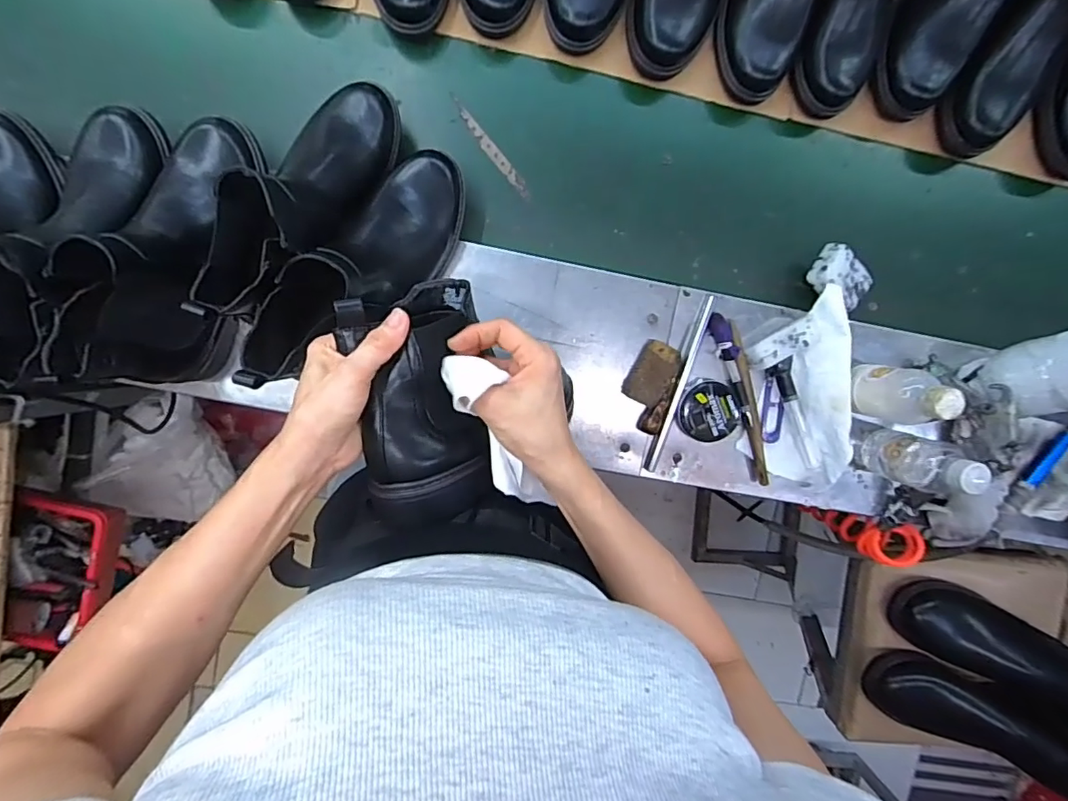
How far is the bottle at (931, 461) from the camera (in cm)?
56.9
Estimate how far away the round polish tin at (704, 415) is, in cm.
60.7
